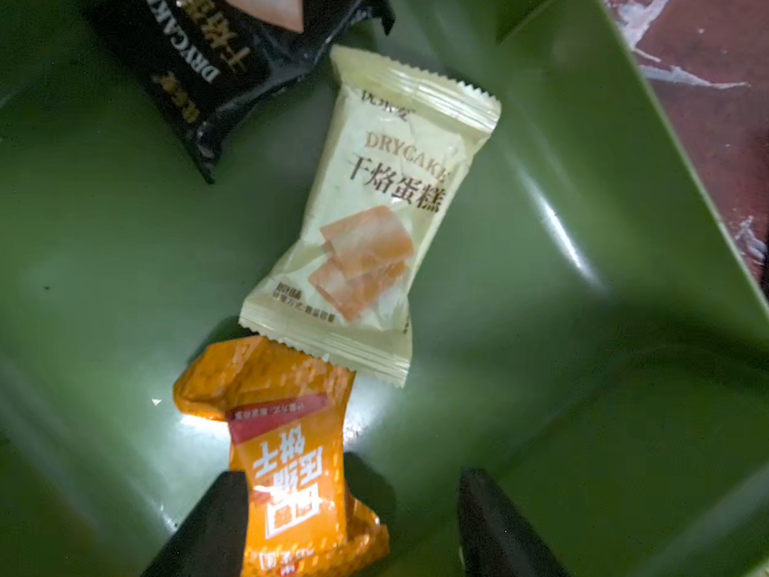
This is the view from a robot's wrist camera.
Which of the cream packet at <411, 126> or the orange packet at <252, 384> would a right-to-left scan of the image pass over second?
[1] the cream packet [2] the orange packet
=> 2
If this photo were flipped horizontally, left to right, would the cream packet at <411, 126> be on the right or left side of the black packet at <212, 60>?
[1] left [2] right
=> 1
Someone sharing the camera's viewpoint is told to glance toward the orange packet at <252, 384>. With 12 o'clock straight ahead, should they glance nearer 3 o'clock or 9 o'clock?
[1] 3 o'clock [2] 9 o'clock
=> 2
